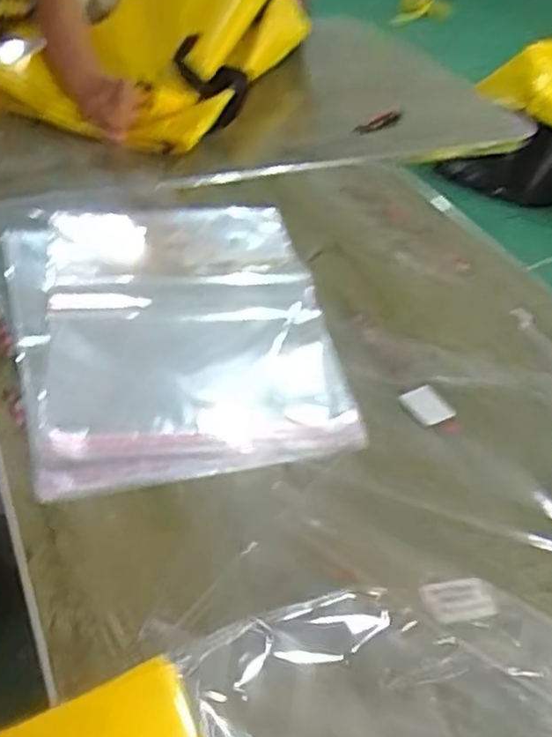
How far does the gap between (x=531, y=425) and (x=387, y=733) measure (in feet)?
1.034

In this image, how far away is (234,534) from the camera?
1.645ft

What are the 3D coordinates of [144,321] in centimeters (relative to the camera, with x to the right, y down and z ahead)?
(-13.1, -4.5, 67.9)

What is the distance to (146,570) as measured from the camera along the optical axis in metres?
0.466

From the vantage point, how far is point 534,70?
2.091 m

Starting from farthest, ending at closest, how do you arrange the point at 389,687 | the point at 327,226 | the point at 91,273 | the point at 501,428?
the point at 327,226, the point at 91,273, the point at 501,428, the point at 389,687

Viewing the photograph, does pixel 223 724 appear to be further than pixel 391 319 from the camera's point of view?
No

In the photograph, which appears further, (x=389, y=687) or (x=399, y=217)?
(x=399, y=217)

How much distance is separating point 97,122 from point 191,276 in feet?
1.236

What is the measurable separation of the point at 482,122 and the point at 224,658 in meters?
1.092

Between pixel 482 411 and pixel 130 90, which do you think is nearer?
pixel 482 411

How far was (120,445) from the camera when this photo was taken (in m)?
0.553

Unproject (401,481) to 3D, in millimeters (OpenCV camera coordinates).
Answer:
(97, 93, 571)

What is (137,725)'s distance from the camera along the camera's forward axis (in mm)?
342

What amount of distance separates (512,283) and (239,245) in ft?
0.991

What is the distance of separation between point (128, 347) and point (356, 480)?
0.242 meters

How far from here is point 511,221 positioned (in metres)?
2.033

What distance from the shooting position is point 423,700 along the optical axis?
1.404 feet

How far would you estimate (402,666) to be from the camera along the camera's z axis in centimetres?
43.6

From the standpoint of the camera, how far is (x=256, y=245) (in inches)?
31.90

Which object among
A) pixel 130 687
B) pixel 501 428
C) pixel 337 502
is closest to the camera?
pixel 130 687

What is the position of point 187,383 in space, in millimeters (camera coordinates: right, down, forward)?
(-80, 15, 607)

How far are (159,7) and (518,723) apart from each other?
1072 mm
